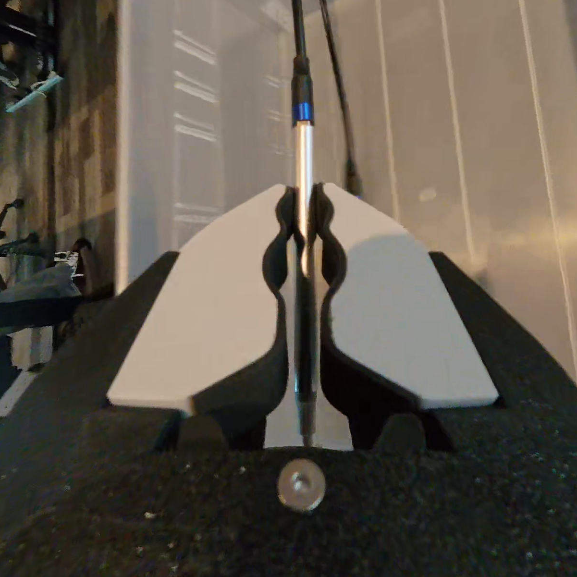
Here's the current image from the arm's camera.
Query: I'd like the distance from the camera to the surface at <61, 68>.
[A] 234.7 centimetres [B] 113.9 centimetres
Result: [A]
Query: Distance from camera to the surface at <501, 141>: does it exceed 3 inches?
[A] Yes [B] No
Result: [A]
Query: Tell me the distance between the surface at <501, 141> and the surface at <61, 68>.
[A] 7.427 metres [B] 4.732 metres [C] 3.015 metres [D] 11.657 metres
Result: [C]
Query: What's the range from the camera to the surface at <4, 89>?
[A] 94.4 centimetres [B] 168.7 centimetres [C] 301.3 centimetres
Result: [C]
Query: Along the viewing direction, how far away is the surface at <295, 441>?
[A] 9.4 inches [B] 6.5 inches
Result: [A]
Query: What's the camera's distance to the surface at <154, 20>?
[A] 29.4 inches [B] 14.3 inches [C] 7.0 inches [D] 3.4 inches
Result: [C]
